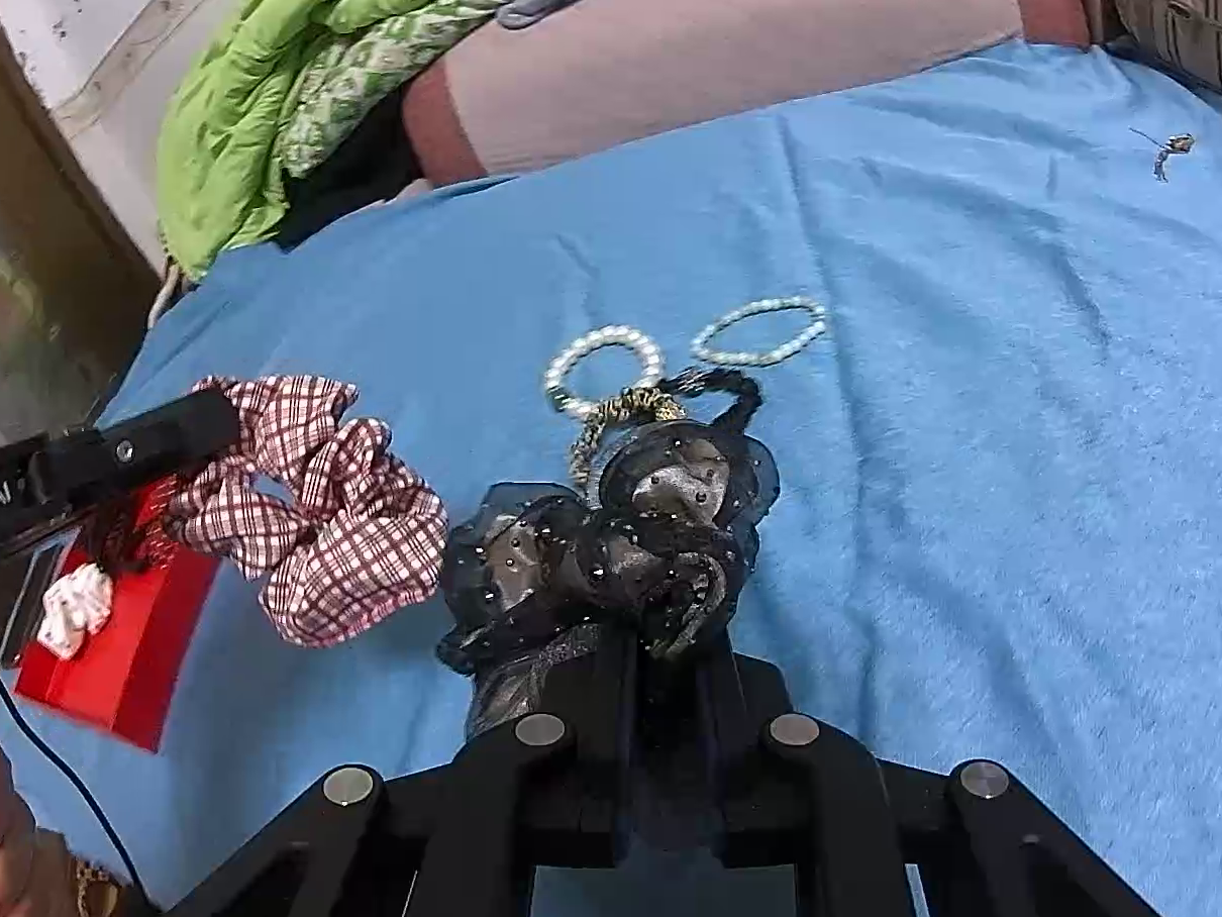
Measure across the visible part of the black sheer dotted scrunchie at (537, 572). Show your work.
True size ≈ 7.7 cm
Opposite edges: (448, 604), (778, 480)
Apparent size = √((778 − 448)² + (604 − 480)²) = 353 px
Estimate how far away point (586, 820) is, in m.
0.064
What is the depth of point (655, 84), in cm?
56.6
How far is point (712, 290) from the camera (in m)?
0.351
